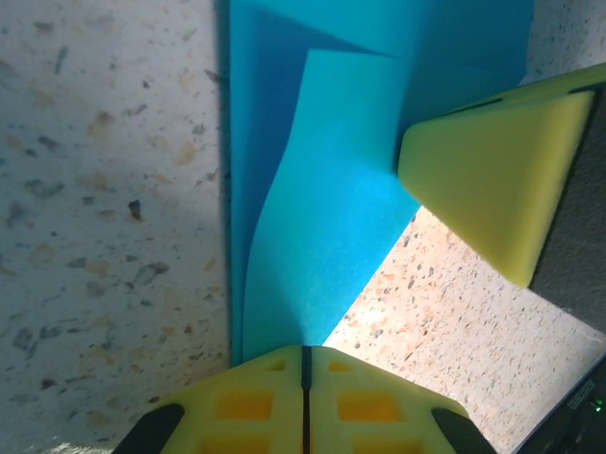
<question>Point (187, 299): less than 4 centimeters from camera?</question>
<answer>no</answer>
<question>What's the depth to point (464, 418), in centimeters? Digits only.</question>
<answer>5.9</answer>
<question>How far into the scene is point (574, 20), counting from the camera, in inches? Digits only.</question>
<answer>4.9</answer>
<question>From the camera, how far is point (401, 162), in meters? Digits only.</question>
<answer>0.091</answer>
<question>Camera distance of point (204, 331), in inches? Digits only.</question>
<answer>3.0</answer>
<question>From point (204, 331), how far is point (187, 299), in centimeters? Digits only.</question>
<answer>0.9</answer>
